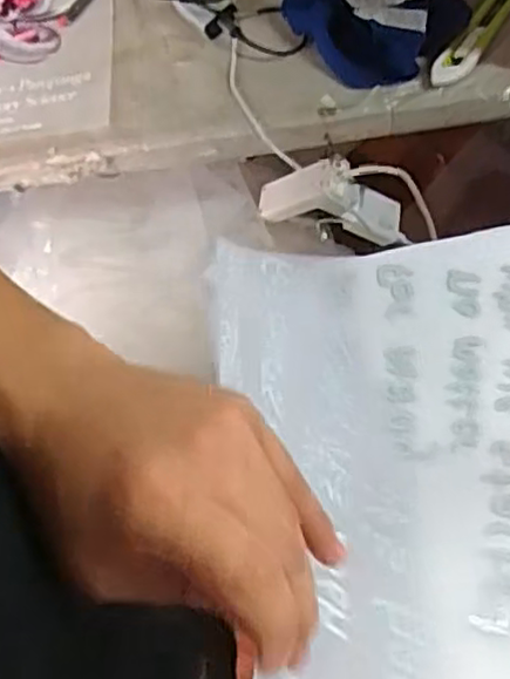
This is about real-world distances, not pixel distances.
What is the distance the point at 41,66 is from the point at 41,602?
1.807 feet

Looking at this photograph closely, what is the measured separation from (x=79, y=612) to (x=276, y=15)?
543 mm

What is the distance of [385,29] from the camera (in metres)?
0.627

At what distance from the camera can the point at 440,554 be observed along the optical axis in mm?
404

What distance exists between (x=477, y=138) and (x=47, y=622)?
1321mm

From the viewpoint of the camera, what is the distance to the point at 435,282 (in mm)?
451

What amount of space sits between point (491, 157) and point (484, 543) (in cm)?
120.8

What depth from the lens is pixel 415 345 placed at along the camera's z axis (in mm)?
444

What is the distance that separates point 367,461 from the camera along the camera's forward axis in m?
0.416

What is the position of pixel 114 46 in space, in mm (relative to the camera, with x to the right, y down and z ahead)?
(-131, -271, 703)

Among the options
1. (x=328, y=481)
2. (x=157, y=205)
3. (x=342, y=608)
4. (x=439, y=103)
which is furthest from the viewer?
(x=157, y=205)

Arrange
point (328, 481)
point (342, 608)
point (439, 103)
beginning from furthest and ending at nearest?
point (439, 103) > point (328, 481) > point (342, 608)

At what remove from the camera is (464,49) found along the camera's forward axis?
24.69 inches

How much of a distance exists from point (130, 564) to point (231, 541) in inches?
1.79

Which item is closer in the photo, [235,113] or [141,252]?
[235,113]

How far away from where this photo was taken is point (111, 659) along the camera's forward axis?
35.2 centimetres

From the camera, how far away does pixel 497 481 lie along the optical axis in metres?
0.416

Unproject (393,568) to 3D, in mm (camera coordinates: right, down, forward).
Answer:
(68, 108, 394)

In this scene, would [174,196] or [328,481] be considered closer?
[328,481]

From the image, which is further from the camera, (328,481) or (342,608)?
(328,481)

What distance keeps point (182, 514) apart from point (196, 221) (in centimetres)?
60.5

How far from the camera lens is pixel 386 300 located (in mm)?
453

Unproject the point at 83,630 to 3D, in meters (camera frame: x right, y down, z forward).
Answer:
(-0.063, 0.108, 0.332)
